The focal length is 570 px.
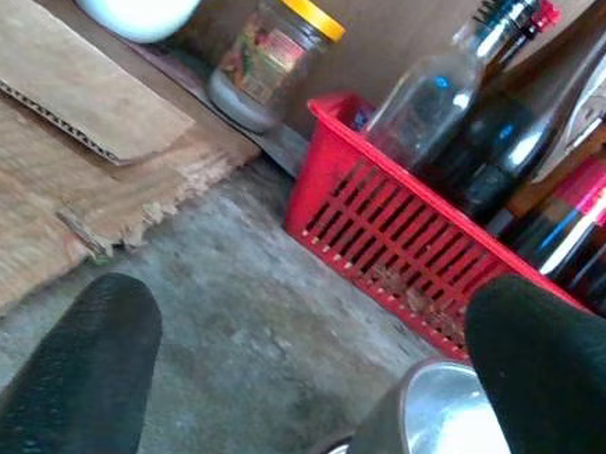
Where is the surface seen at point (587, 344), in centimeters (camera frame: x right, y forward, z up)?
(3.7, 7.6, -1.5)

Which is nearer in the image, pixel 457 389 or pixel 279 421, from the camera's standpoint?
pixel 457 389

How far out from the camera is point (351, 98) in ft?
1.671

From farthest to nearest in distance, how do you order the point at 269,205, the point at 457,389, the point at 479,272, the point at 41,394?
1. the point at 269,205
2. the point at 479,272
3. the point at 457,389
4. the point at 41,394

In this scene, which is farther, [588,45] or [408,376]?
[588,45]

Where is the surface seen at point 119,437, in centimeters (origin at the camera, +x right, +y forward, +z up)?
(-2.3, 6.8, -2.6)

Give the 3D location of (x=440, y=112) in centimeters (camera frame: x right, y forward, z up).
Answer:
(8.5, 36.0, 7.1)

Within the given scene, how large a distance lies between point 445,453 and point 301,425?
6.4 cm

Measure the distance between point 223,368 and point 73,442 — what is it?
16.2cm

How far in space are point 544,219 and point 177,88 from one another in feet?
0.970

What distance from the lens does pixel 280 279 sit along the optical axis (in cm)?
31.6

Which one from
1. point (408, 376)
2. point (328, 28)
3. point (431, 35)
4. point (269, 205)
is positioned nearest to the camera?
point (408, 376)

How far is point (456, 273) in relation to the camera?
1.171ft

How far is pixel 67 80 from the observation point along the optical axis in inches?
12.43

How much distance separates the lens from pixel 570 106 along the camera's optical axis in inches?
14.97

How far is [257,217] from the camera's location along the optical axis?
367 mm

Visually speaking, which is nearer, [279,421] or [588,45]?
[279,421]

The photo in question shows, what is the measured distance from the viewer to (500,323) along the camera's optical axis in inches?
3.69

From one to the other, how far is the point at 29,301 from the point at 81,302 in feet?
0.346

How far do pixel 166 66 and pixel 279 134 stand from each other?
11.8 centimetres

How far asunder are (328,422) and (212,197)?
0.542ft

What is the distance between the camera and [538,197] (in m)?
0.383

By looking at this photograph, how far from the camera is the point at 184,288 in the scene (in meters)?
0.245
